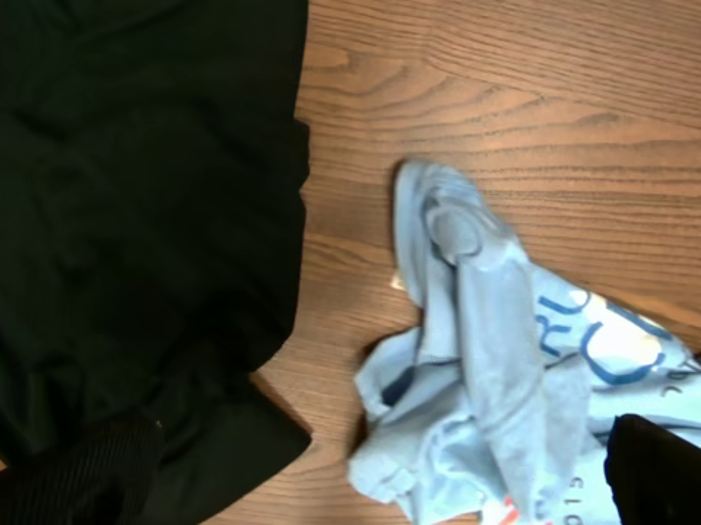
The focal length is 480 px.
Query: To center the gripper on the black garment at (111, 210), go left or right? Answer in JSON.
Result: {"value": "left"}
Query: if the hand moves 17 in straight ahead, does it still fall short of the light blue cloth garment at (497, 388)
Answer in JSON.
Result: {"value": false}
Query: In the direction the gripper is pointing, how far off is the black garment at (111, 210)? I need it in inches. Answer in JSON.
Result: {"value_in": 8.7}
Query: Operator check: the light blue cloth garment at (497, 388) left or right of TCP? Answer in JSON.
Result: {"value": "right"}
